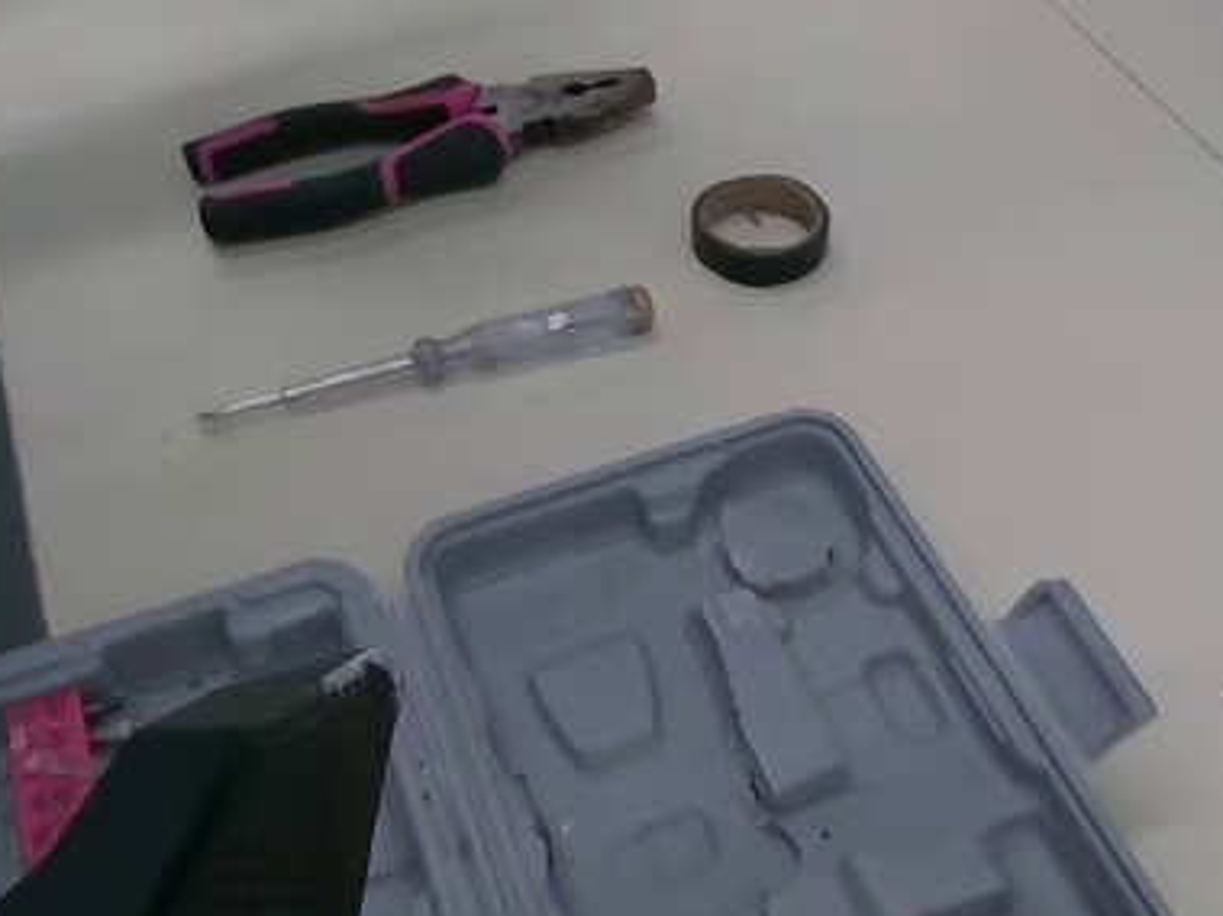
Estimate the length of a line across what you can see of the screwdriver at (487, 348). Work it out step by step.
True size ≈ 13.3 cm
Edge pixels: (201, 422), (652, 306)
Size in the image = √((652 − 201)² + (422 − 306)²) = 466 px
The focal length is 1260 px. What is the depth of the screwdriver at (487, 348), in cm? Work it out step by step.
Distance = focal length × true size / size in the image = 1260 × 13.3 / 466 = 36.0 cm
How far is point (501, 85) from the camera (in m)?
0.423
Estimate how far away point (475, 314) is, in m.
0.381
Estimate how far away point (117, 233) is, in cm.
40.2
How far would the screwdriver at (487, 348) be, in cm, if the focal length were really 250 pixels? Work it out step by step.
Distance = focal length × true size / size in the image = 250 × 13.3 / 466 = 7.1 cm
